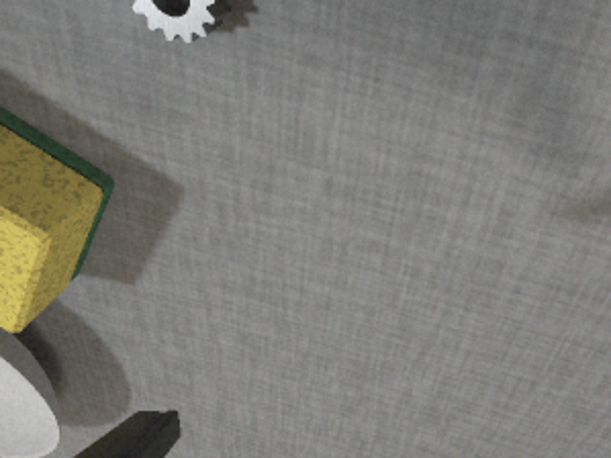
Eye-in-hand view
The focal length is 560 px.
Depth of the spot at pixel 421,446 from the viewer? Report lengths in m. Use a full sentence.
The spot at pixel 421,446 lies at roughly 0.272 meters from the camera.

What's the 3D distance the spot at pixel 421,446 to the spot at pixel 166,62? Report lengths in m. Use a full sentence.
The distance from the spot at pixel 421,446 to the spot at pixel 166,62 is 0.205 meters.

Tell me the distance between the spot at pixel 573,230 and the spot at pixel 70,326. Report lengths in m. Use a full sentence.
The estimated distance from the spot at pixel 70,326 to the spot at pixel 573,230 is 0.245 meters.

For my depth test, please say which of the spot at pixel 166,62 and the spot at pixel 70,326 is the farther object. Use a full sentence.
Measured from the camera, the farther of the spot at pixel 166,62 and the spot at pixel 70,326 is the spot at pixel 70,326.

